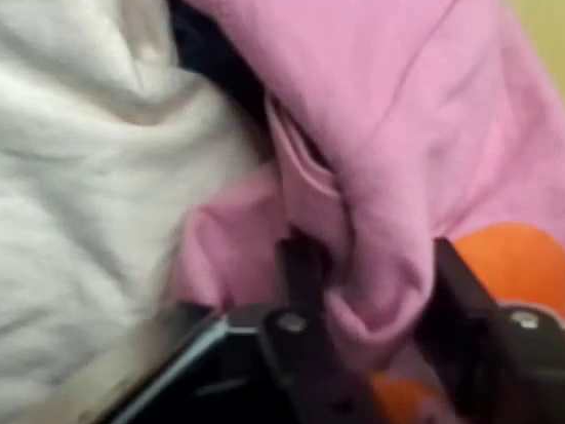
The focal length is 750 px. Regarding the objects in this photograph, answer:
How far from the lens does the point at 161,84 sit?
0.179m

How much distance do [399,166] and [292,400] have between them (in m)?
0.064

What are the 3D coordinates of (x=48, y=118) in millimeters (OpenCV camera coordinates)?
(-55, -22, 175)

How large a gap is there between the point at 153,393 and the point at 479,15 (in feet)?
0.376

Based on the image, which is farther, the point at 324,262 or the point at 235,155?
the point at 235,155

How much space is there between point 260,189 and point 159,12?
49 millimetres

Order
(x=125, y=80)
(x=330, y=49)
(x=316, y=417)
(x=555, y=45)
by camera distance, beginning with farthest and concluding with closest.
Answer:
1. (x=555, y=45)
2. (x=125, y=80)
3. (x=330, y=49)
4. (x=316, y=417)

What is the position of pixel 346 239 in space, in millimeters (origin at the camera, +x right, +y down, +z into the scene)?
(13, 6, 158)

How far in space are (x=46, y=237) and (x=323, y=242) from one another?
70mm

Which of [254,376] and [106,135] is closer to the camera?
[254,376]

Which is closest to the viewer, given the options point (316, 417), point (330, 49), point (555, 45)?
point (316, 417)

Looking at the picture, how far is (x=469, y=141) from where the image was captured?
0.174 metres

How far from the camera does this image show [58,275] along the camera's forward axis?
18.5 cm

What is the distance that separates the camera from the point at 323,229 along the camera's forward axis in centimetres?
16.0

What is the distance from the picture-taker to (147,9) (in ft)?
0.591

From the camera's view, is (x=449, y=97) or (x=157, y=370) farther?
(x=449, y=97)

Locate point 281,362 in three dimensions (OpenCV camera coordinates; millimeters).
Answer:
(0, 23, 113)

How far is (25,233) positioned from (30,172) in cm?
1.6

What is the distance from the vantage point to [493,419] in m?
0.100

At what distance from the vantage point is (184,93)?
7.22 inches

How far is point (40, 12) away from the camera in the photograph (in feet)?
0.555

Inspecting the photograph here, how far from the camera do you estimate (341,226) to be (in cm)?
15.7

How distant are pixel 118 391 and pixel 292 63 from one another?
76mm
